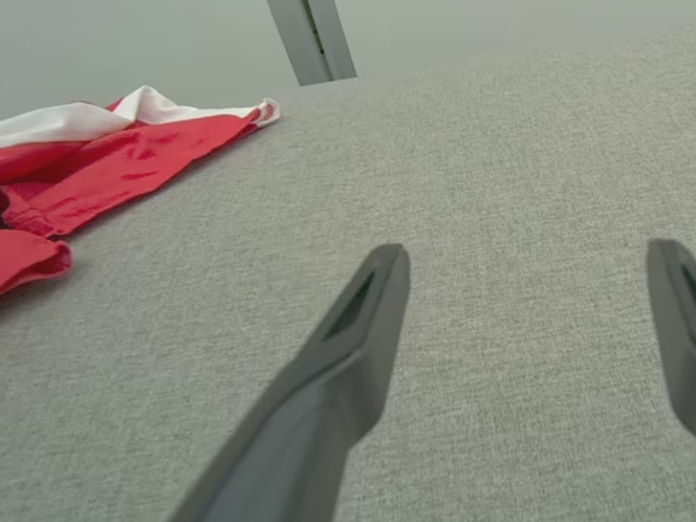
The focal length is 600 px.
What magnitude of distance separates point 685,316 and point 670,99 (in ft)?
0.914

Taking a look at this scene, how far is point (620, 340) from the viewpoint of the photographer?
200mm

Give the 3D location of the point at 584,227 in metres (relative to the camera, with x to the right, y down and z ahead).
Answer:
(0.101, -0.014, 0.244)

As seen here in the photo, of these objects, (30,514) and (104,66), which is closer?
(30,514)

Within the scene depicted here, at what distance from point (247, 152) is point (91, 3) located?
0.514m

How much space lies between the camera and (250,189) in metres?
0.343

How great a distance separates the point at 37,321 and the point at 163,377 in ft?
0.278

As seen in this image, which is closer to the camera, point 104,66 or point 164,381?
point 164,381

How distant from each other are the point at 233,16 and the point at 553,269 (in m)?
0.636

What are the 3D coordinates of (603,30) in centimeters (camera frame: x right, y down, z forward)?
(31.2, -28.7, 67.8)

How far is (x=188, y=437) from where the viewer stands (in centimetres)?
23.2

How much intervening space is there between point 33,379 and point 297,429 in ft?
0.767

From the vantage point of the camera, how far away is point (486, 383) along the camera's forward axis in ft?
0.677

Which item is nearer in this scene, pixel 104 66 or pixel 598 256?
pixel 598 256

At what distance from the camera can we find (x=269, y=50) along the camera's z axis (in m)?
0.772

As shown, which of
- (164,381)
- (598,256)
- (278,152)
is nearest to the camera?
(598,256)

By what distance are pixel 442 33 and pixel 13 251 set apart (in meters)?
0.556

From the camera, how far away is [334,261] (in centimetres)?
27.5

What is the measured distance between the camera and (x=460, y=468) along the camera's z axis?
0.622 ft

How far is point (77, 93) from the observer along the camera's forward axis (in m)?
0.846

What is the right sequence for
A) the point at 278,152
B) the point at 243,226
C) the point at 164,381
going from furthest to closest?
the point at 278,152, the point at 243,226, the point at 164,381

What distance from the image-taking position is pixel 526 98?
35.0 centimetres

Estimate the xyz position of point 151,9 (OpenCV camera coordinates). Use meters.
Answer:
(-0.228, -0.300, 0.762)
